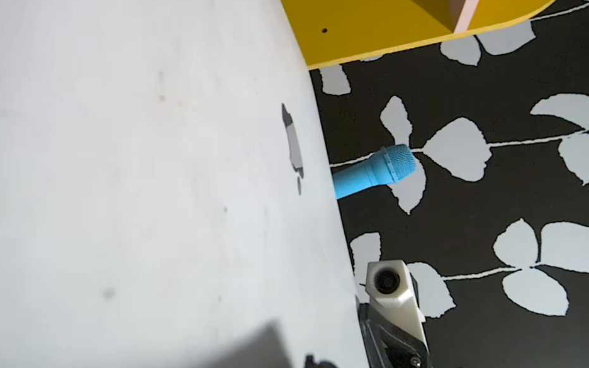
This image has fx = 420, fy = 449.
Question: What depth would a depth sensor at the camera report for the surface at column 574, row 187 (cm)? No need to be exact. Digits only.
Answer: 76

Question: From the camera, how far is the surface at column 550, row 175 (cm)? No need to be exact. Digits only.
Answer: 77

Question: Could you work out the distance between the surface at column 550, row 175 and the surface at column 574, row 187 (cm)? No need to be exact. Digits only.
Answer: 4

